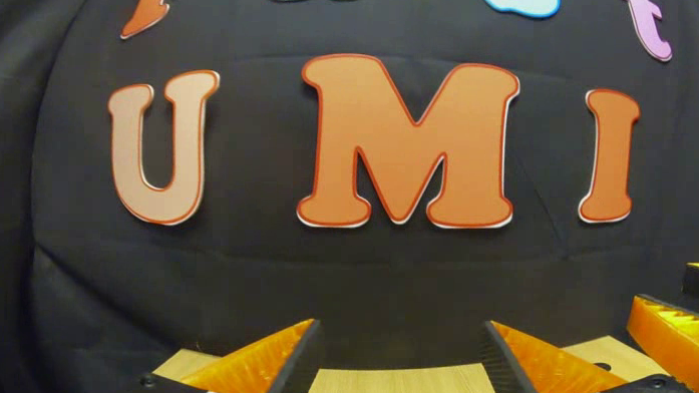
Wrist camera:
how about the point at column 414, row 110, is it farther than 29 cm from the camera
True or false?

True.

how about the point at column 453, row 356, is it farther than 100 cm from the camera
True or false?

False.

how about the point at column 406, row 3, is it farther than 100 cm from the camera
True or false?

False.

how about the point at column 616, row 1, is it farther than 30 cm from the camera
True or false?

True.

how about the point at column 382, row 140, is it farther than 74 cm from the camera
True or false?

False.

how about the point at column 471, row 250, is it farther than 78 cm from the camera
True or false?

False.

